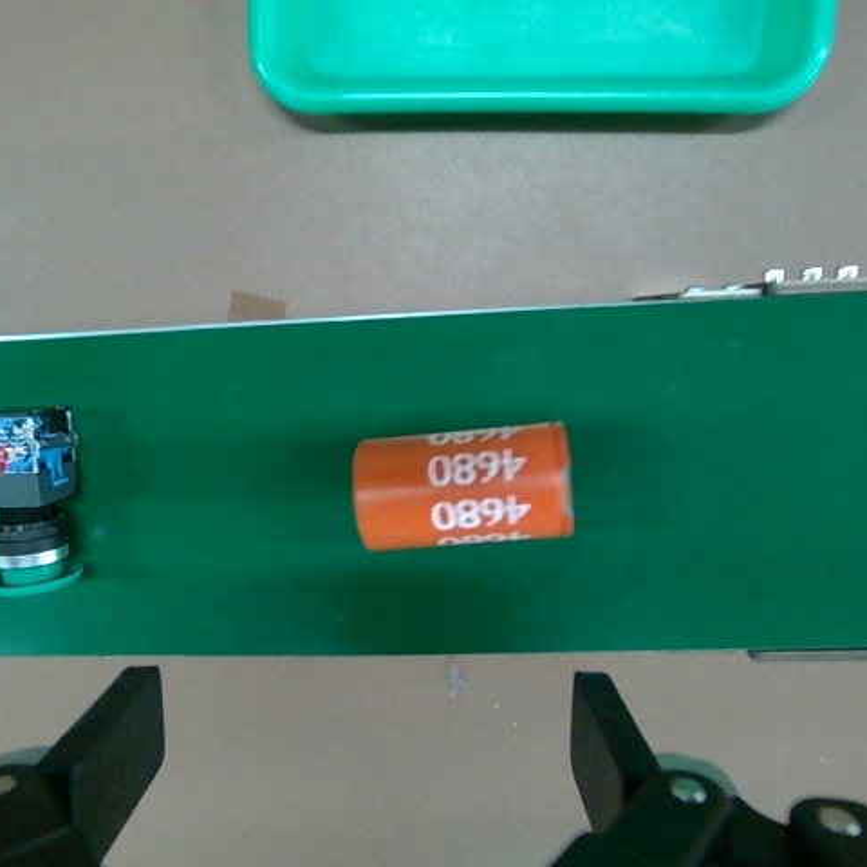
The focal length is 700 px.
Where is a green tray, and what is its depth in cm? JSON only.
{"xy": [329, 55], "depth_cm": 33.1}
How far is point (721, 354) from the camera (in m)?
0.277
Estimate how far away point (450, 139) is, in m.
0.335
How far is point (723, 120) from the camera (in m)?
0.324
